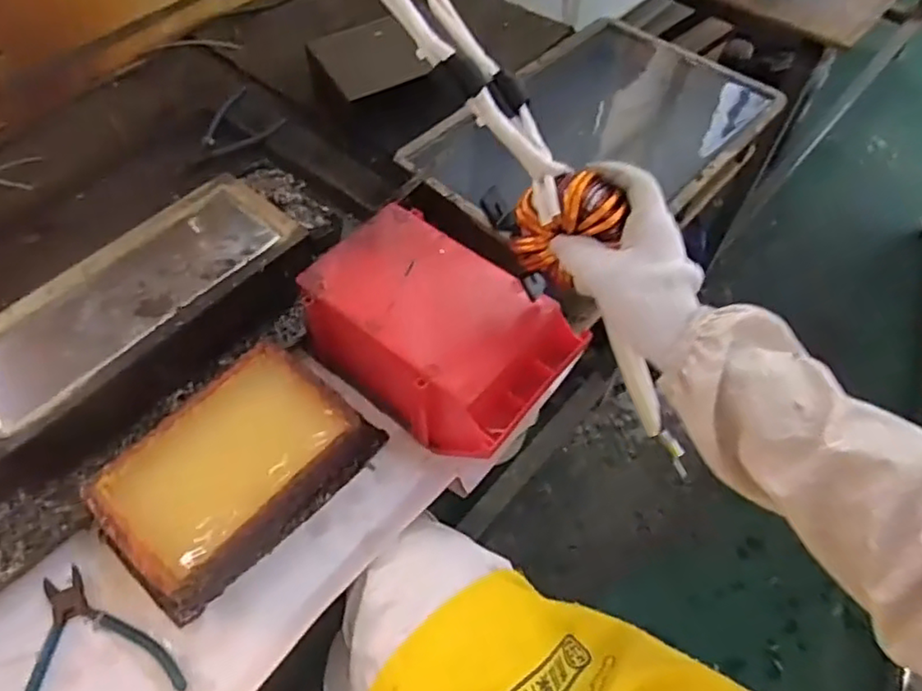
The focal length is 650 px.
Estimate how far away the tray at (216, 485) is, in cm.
56.9
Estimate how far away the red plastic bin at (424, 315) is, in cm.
61.6
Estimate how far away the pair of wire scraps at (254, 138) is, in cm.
85.6
